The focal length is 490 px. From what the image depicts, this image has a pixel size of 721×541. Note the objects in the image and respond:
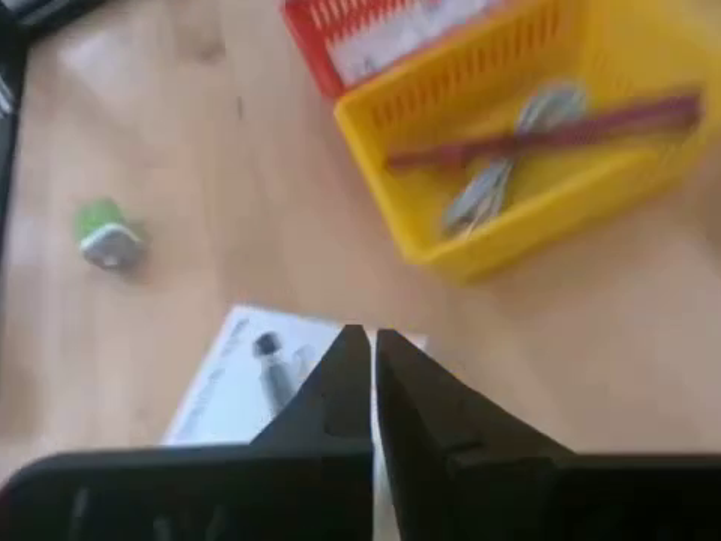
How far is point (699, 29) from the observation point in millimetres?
213

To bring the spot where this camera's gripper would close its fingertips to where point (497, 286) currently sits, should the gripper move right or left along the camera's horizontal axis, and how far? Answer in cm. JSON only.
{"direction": "right", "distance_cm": 6.1}

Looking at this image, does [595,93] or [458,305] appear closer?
[458,305]

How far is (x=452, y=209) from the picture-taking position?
10.04 inches

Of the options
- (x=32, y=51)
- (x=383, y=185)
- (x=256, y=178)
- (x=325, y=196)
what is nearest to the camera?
(x=383, y=185)

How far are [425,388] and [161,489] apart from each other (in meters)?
0.050

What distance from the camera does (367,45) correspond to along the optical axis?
1.104 feet

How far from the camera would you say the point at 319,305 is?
0.898 ft

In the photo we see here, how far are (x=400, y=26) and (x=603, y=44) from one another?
5.21 inches

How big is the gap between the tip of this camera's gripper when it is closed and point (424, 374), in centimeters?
2.9

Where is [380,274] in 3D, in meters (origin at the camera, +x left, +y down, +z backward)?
(-0.011, 0.002, -0.271)

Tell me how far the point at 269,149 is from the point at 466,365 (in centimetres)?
20.7

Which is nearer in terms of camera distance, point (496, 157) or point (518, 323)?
point (518, 323)

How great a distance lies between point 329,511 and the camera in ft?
0.121

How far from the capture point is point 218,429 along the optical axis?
0.228 m

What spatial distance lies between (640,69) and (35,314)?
1.350ft

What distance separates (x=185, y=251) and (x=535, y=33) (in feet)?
0.815

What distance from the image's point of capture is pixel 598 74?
0.904ft

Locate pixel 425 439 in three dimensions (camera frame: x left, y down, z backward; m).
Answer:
(-0.010, 0.026, -0.076)

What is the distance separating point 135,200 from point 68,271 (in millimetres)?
72

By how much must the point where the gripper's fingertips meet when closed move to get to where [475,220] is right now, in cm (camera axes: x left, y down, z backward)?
(-5.2, -4.4, -14.4)

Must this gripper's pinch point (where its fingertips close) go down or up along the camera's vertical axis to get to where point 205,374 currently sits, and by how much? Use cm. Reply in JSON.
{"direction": "down", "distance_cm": 3.6}

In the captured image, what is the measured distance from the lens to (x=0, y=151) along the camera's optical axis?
1.514 ft

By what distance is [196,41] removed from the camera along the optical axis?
0.443 meters

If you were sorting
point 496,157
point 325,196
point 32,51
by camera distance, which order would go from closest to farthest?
1. point 496,157
2. point 325,196
3. point 32,51

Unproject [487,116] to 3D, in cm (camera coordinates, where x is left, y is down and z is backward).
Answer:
(-7.5, -9.1, -29.2)

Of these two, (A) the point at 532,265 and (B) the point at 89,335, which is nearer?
(A) the point at 532,265
